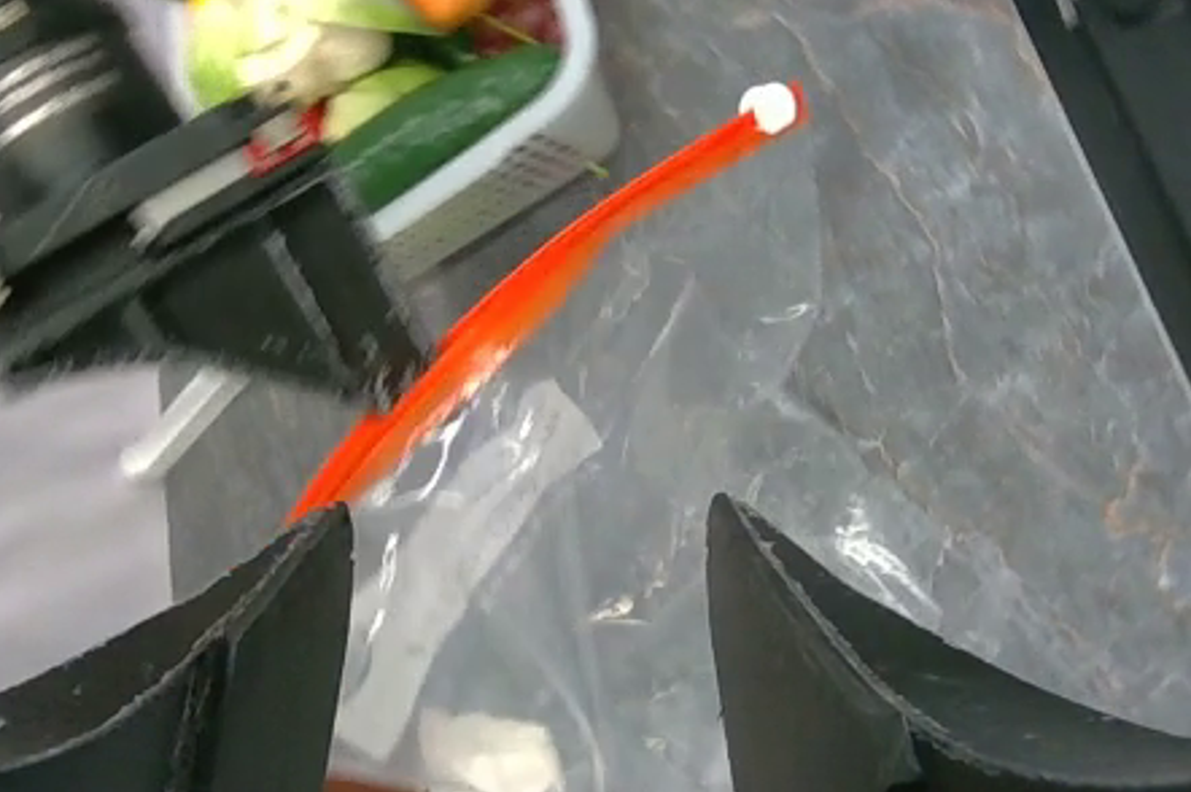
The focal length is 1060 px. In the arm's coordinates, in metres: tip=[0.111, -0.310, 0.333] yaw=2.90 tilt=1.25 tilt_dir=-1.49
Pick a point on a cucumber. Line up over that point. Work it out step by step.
Cucumber: at (419, 136)
Where the gripper would land: (1166, 600)
Offset right in the image ~ -0.260 m
Offset up in the image ~ 0.226 m
Image right, in the arm's axes = (cos(yaw), sin(yaw)) = (cos(2.90), sin(2.90)) = (-0.971, 0.239)
Image up, in the arm's axes = (-sin(yaw), cos(yaw)) = (-0.239, -0.971)
Move = offset right * image right + offset up * image up = -0.260 * (-0.971, 0.239) + 0.226 * (-0.239, -0.971) = (0.198, -0.282) m
Goal = tip + move = (0.111, -0.310) + (0.198, -0.282) = (0.309, -0.592) m
Length of the move = sqrt(0.198**2 + (-0.282)**2) = 0.345 m
Lined up to begin with (within 0.02 m)? 0.345 >= 0.02, so no
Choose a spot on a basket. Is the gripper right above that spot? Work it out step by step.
Basket: at (561, 136)
Where the gripper would land: (1166, 600)
Offset right in the image ~ -0.215 m
Offset up in the image ~ 0.229 m
Image right, in the arm's axes = (cos(yaw), sin(yaw)) = (cos(2.90), sin(2.90)) = (-0.971, 0.239)
Image up, in the arm's axes = (-sin(yaw), cos(yaw)) = (-0.239, -0.971)
Move = offset right * image right + offset up * image up = -0.215 * (-0.971, 0.239) + 0.229 * (-0.239, -0.971) = (0.154, -0.274) m
Goal = tip + move = (0.111, -0.310) + (0.154, -0.274) = (0.265, -0.584) m
Length of the move = sqrt(0.154**2 + (-0.274)**2) = 0.314 m
Lined up (within 0.02 m)? 0.314 >= 0.02, so no
